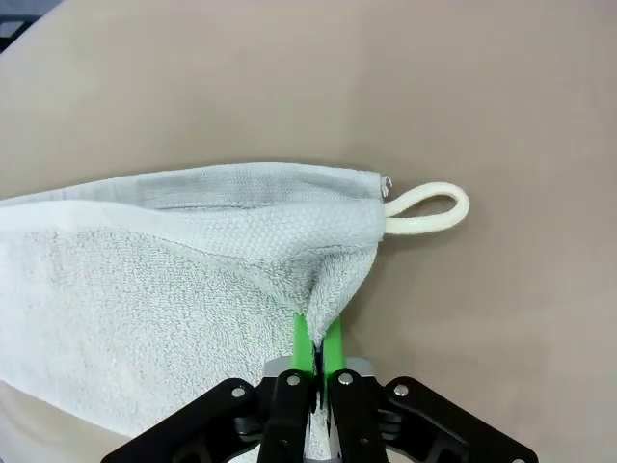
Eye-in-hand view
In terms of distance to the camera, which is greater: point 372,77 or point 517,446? point 372,77
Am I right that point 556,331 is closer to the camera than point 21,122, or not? yep
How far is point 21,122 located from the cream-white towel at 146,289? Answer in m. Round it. approximately 0.15 m
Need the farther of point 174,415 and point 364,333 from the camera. point 364,333
